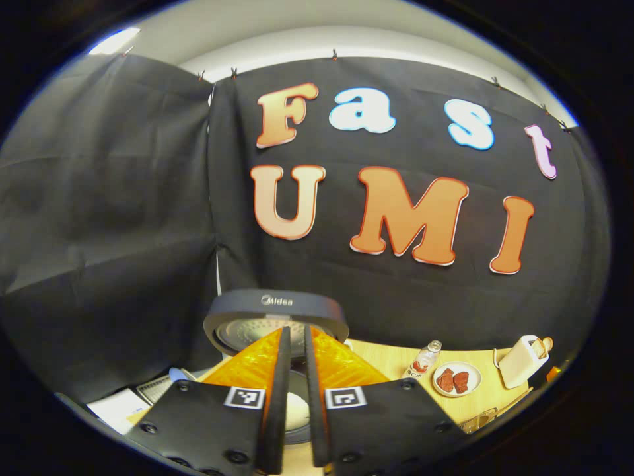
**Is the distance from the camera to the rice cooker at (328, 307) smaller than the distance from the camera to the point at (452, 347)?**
yes

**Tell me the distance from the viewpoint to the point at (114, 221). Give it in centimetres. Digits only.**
44.2

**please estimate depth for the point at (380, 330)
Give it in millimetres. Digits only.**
698

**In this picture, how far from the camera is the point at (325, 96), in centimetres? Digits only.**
66.5

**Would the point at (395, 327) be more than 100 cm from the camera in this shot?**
no

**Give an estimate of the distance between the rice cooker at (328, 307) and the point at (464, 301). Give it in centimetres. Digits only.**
56.3

